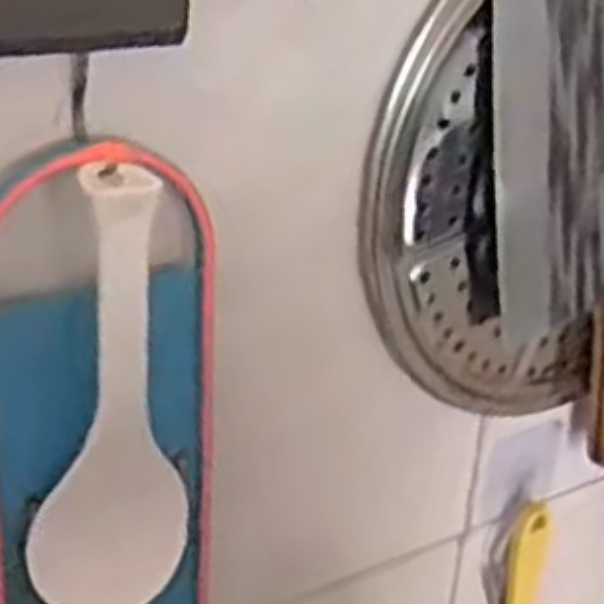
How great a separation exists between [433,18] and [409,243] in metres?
0.103

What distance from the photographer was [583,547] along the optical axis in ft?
2.858

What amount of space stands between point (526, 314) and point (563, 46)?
136mm

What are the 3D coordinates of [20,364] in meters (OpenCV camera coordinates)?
(-0.105, 0.024, 0.480)

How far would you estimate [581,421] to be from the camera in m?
0.712

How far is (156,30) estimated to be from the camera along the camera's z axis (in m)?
0.464

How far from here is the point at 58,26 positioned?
45.7cm

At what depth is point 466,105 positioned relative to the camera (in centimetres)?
56.7

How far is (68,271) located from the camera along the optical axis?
480 mm

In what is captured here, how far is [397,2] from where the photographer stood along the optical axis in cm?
53.0

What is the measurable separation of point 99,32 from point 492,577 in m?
0.418

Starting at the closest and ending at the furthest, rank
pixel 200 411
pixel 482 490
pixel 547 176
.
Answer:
pixel 200 411 < pixel 547 176 < pixel 482 490

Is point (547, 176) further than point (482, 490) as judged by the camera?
No

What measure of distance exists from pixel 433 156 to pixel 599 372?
7.35 inches

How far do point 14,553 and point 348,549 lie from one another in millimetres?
219

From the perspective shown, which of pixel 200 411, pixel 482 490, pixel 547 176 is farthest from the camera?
pixel 482 490

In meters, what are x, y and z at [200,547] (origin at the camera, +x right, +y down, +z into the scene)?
(-0.046, 0.112, 0.565)

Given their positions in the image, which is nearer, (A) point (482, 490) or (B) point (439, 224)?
(B) point (439, 224)

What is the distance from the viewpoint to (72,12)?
456 millimetres

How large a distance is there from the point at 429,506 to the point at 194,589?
0.161m

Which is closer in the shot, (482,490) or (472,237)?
(472,237)

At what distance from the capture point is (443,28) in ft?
1.801

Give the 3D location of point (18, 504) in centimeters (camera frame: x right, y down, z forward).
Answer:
(-11.1, 8.0, 49.8)
